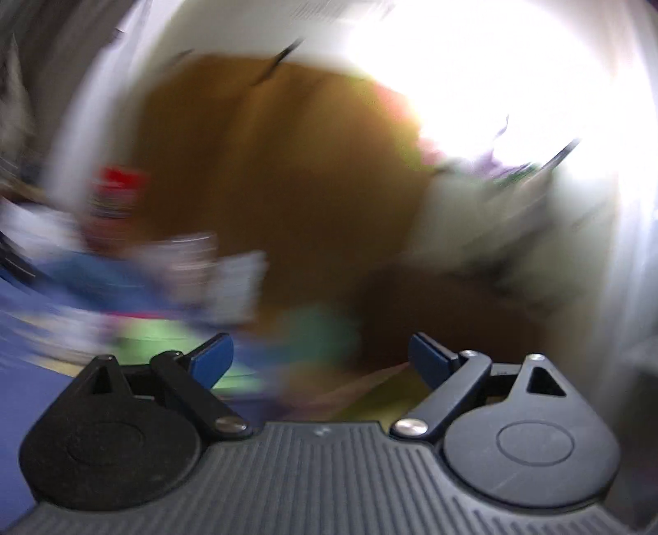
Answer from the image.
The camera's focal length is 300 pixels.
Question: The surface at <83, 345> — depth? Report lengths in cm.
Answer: Its depth is about 27.4cm.

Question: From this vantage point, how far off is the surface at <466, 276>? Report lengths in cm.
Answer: Maybe 45.7cm.

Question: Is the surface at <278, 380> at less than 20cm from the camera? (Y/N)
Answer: N

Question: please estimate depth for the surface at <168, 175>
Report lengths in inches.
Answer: 25.9in from the camera.

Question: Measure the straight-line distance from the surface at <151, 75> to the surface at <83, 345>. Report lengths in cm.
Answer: They're about 87.1cm apart.

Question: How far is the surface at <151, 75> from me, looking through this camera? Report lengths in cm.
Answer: Maybe 71.6cm.

